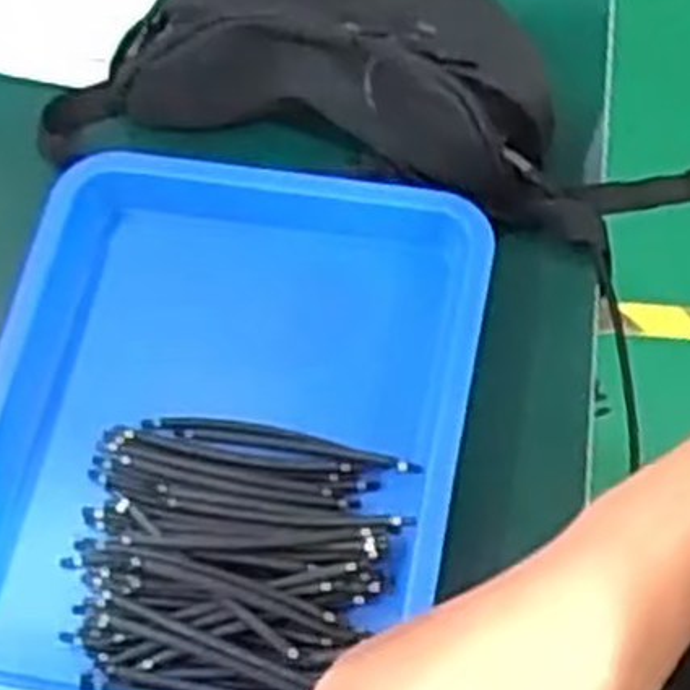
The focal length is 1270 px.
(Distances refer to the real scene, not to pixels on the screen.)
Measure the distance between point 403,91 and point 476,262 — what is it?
109 millimetres

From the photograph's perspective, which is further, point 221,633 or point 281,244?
point 281,244

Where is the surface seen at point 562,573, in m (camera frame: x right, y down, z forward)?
(0.058, 0.061, 0.334)

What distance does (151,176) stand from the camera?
0.775 metres

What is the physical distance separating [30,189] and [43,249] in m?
0.116

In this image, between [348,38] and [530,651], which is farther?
[348,38]

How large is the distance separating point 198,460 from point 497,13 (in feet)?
1.126

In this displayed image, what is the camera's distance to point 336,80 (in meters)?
0.756

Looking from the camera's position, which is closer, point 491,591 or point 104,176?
point 491,591

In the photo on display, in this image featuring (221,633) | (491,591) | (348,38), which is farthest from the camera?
(348,38)

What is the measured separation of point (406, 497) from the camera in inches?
26.71

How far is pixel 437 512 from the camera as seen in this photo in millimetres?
670

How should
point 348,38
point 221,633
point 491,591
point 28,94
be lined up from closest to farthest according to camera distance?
point 491,591 → point 221,633 → point 348,38 → point 28,94

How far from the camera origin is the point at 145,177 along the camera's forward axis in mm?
775

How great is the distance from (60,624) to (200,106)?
12.81 inches

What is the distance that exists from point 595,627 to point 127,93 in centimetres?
55.5

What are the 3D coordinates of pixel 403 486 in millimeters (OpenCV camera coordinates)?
(32, 77, 683)

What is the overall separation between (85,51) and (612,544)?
24.46 inches

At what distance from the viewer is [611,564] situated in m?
0.332

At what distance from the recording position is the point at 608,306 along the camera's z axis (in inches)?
31.19

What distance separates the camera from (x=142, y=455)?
0.708m

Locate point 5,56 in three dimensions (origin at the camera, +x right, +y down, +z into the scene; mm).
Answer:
(-226, -193, 866)

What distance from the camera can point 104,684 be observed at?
2.115 ft
